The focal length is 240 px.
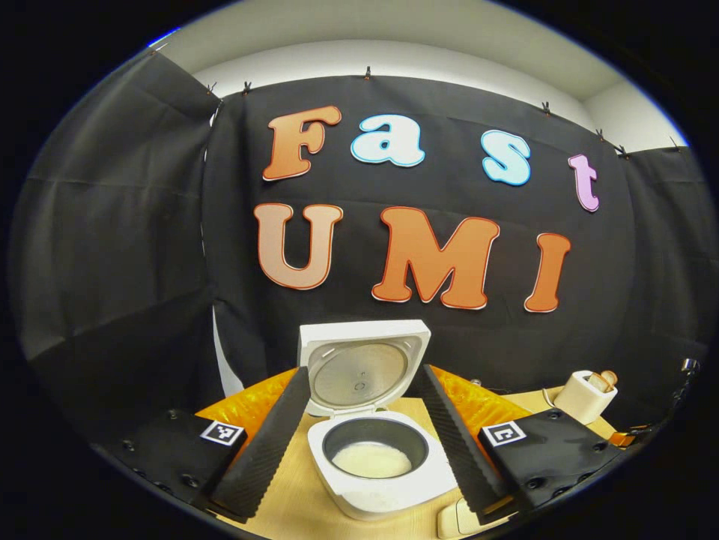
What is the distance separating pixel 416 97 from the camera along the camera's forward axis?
24.30 inches

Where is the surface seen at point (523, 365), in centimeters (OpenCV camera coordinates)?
(60.4, 39.8, 66.2)

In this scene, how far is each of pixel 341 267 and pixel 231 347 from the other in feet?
2.021

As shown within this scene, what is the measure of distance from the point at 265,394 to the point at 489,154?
857 millimetres

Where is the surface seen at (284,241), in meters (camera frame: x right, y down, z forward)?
(-0.245, -0.108, 0.753)

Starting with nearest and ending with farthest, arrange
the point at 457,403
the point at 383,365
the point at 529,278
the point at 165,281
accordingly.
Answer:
the point at 457,403, the point at 383,365, the point at 165,281, the point at 529,278

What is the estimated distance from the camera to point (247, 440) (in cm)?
6.4

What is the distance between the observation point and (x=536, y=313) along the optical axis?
642 millimetres

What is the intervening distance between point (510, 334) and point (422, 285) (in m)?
0.380

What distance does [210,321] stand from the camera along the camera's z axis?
79.1 cm

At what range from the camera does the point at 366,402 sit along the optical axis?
42.3 centimetres

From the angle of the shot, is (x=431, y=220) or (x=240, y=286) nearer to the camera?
(x=431, y=220)

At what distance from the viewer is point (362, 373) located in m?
0.392

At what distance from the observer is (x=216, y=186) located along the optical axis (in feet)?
2.477

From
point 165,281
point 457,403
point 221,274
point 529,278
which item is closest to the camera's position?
point 457,403

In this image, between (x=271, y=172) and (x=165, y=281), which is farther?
(x=271, y=172)

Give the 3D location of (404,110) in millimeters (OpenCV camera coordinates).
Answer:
(151, -612, 631)

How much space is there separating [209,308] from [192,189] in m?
0.523

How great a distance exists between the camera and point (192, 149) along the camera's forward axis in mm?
629

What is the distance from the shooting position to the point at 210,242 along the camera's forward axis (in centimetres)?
78.6

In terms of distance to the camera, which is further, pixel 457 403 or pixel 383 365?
pixel 383 365

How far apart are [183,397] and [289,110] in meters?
1.257

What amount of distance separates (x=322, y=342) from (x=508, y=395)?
31.92 inches
